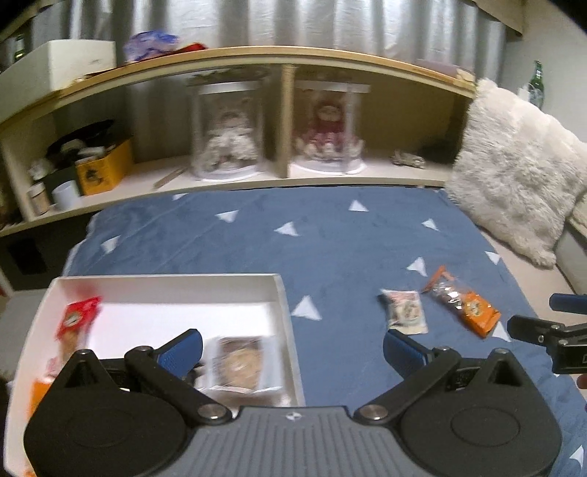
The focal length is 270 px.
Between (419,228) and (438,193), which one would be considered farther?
(438,193)

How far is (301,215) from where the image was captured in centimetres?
47.7

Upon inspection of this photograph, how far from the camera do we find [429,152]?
78.6 centimetres

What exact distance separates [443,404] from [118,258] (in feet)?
1.471

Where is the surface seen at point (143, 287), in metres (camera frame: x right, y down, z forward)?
(-0.185, 0.024, 0.306)

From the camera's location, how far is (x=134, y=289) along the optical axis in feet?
1.000

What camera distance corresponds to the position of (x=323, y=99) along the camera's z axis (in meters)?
0.544

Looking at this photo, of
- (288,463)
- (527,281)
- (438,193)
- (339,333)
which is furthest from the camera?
(438,193)

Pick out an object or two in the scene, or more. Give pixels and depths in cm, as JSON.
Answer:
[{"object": "white box", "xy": [183, 306], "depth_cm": 32.7}]

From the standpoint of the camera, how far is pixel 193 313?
1.058 ft

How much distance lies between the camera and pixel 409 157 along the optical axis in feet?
2.145

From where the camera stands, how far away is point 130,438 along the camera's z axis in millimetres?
44

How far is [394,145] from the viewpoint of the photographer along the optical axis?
78.3 cm

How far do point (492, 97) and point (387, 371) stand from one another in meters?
0.634

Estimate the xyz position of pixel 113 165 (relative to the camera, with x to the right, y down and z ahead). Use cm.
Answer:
(-43.9, -25.3, 53.1)

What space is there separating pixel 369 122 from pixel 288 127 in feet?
1.236

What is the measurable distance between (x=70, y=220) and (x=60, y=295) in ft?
1.218
